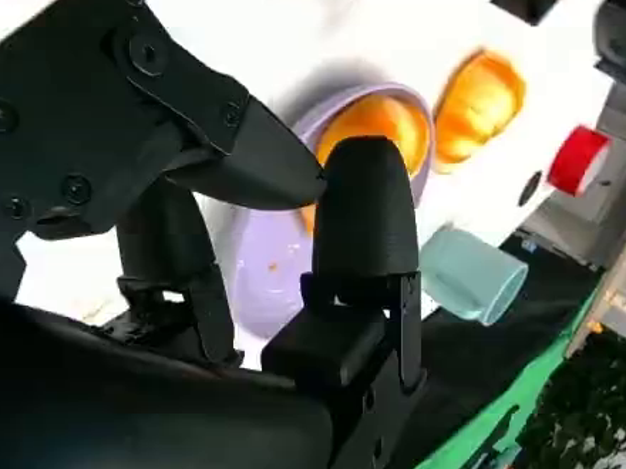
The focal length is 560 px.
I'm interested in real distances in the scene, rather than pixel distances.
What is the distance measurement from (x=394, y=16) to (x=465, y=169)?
24.8 cm

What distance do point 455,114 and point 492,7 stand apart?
0.08 meters

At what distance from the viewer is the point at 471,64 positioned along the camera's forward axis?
0.43m

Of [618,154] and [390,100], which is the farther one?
[618,154]

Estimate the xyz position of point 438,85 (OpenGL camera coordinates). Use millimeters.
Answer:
(97, 114, -434)

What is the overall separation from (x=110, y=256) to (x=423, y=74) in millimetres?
253

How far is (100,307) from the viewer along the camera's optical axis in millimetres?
292

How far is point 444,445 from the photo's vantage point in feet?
2.98

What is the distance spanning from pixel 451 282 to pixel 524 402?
2.665 ft

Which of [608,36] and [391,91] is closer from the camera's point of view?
[608,36]

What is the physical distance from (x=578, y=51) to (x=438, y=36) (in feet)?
1.05

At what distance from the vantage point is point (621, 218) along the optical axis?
2.02 meters

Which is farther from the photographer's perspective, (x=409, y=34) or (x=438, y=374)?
(x=438, y=374)

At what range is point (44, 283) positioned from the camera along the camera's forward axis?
25.8cm

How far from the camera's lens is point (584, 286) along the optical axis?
1.18 metres

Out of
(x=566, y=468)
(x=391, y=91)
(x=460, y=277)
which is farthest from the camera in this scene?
(x=566, y=468)

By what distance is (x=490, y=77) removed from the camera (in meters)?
0.43

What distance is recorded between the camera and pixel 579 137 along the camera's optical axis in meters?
0.77

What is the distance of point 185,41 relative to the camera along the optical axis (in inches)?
9.65

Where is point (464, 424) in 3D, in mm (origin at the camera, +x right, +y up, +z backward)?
(265, -332, -938)

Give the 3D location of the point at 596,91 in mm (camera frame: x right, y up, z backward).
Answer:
(392, 198, -765)

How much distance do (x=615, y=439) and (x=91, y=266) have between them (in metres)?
4.19

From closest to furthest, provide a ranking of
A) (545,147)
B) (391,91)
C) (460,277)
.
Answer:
1. (391,91)
2. (460,277)
3. (545,147)
